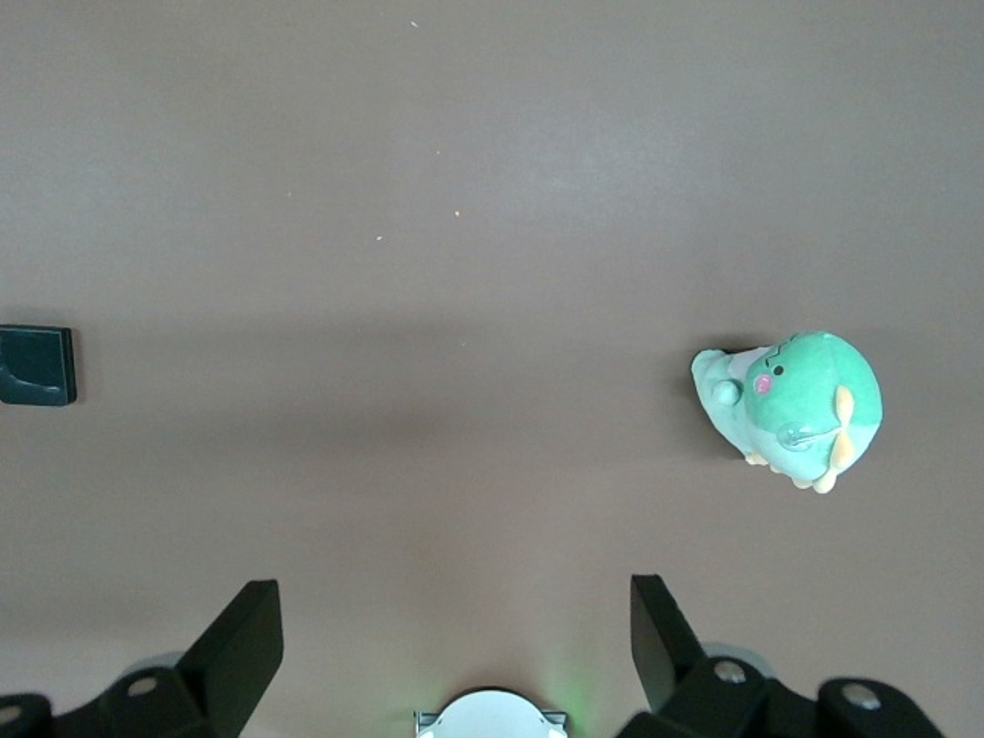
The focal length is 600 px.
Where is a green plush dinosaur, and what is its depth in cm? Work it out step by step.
Pixel: (792, 403)
Opposite edges: (748, 351), (857, 461)
Size in pixels = √((857 - 748)² + (461 - 351)²) = 155 px
Actual size ≈ 13.1 cm
Depth = focal length × actual size / size in pixels = 600 × 13.1 / 155 = 50.7 cm
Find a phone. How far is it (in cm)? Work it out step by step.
Pixel: (36, 365)
Opposite edges: (38, 326), (38, 405)
Size in pixels = 405 - 326 = 79 px
Actual size ≈ 8.5 cm
Depth = focal length × actual size / size in pixels = 600 × 8.5 / 79 = 64.6 cm
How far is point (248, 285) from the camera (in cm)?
61.8
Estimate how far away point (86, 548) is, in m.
0.687
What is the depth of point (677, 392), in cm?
64.3
